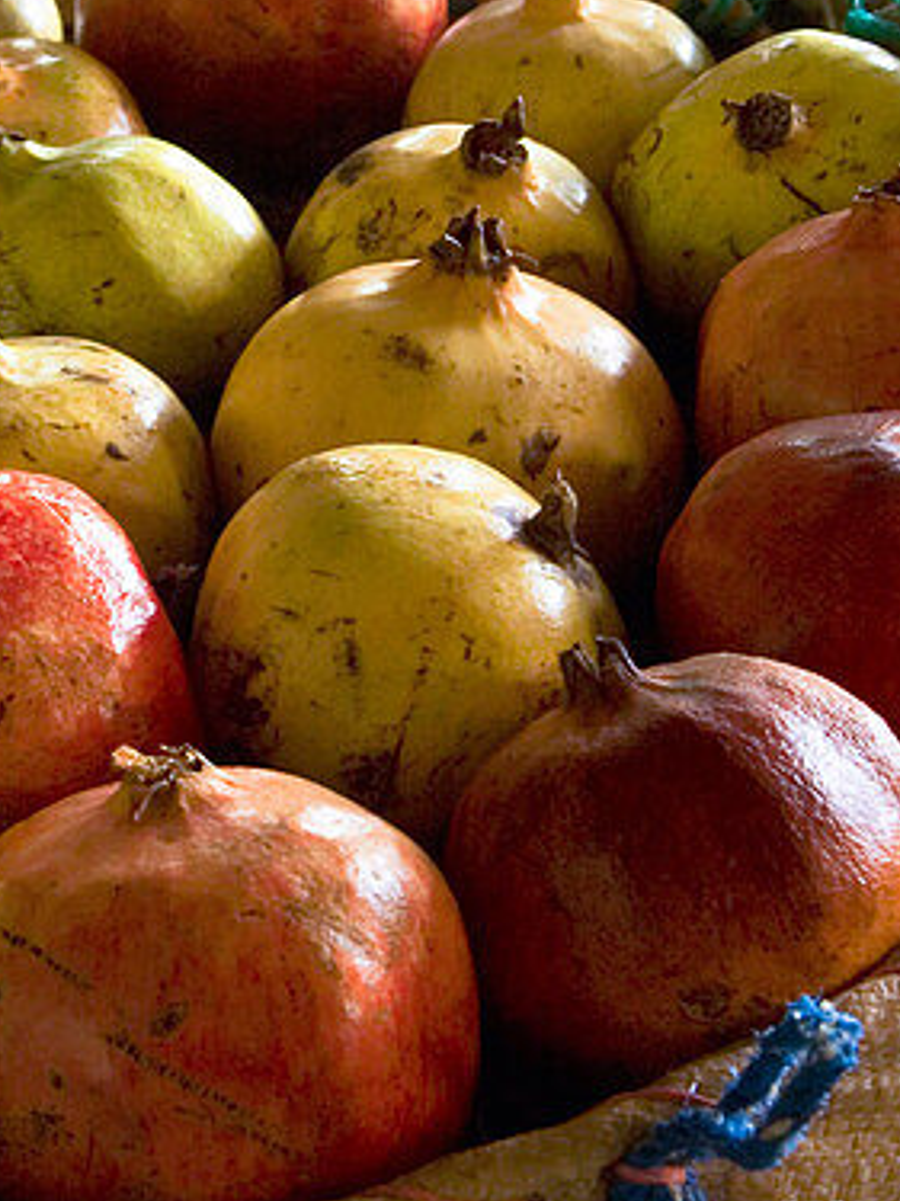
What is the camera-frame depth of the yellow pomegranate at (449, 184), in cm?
97.2
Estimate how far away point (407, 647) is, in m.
0.767
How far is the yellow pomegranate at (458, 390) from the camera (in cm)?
87.1
